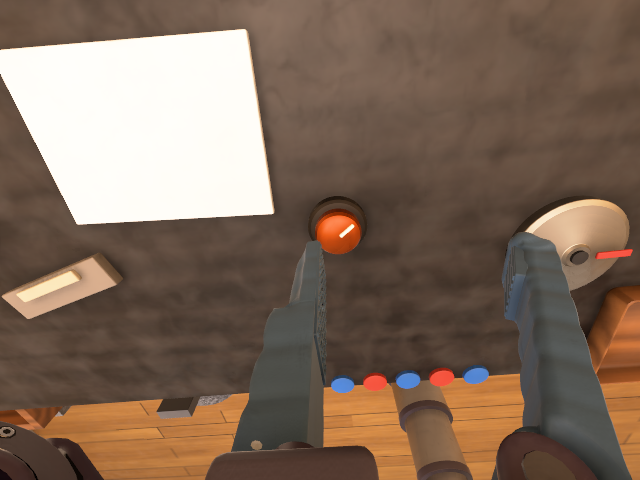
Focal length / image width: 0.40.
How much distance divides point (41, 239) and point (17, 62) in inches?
7.33

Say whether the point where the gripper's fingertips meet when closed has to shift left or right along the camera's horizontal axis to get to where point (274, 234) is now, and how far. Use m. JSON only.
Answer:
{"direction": "left", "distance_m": 0.055}

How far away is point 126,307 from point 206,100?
291 millimetres

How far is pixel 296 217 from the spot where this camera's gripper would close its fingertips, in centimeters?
10.7

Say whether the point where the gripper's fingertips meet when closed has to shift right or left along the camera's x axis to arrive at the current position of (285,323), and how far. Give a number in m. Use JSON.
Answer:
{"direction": "left", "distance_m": 0.018}

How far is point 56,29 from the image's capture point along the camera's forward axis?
0.225 metres

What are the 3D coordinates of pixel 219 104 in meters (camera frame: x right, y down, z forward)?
(-0.090, -0.121, 0.241)

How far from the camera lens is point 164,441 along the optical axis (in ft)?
6.156

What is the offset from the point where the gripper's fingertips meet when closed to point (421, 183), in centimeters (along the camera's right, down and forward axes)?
(10.2, -7.4, 7.6)

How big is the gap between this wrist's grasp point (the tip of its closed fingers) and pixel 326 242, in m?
0.071

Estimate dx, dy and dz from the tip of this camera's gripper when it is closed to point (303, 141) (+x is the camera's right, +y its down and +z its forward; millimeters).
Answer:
(-19, -111, 59)

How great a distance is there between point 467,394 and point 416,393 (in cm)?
115.3

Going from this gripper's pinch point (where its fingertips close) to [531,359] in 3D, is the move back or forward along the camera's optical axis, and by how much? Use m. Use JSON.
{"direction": "back", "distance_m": 0.100}

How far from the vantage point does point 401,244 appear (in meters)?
0.311

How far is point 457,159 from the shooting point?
0.267 meters

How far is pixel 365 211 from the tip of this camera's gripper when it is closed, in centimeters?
11.2

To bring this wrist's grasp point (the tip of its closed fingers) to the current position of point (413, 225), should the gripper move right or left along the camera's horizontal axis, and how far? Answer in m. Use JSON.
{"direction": "right", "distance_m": 0.101}

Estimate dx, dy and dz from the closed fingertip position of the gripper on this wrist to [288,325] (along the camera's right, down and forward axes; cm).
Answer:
(-1.7, 2.2, -8.5)

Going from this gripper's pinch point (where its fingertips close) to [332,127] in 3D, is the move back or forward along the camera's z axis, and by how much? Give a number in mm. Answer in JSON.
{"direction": "forward", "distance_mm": 53}

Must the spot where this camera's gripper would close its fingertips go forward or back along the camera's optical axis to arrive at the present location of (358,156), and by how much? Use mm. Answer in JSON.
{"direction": "forward", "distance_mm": 64}
